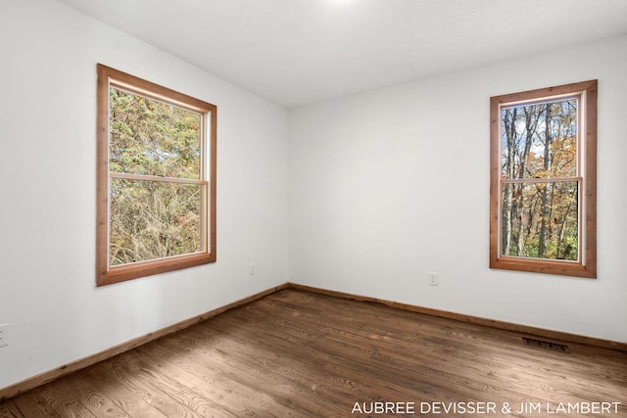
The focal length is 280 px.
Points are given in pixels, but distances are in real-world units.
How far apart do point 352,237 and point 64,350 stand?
2984 mm

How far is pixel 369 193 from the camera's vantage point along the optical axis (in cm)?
366

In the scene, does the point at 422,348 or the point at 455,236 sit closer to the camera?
the point at 422,348

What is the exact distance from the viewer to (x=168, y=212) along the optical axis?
2.86 m

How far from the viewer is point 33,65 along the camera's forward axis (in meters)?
1.93

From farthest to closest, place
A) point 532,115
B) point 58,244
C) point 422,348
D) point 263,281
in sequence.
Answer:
point 263,281
point 532,115
point 422,348
point 58,244

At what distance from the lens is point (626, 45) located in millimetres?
2434

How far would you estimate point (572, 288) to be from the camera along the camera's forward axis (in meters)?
2.60

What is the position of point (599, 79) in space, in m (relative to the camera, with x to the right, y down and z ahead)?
(2.54, -1.15, 2.52)

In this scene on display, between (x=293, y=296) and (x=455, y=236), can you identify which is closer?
(x=455, y=236)

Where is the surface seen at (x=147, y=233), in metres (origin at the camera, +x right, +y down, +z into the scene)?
(-1.57, 0.23, 2.68)

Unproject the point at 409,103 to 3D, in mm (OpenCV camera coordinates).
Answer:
(1152, -1263, 3379)

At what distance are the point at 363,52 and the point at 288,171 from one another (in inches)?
82.1

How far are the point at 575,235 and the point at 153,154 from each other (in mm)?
4102

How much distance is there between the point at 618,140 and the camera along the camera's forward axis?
2.44 metres

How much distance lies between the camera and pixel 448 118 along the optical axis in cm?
316

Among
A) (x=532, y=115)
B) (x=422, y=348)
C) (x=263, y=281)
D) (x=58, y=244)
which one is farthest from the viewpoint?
(x=263, y=281)

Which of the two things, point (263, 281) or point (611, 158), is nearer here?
point (611, 158)

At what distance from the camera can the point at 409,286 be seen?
11.1ft

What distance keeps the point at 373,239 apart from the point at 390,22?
2332 millimetres

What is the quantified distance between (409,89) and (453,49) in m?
0.73

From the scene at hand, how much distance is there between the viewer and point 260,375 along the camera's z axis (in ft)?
6.69

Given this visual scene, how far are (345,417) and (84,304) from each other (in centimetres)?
206
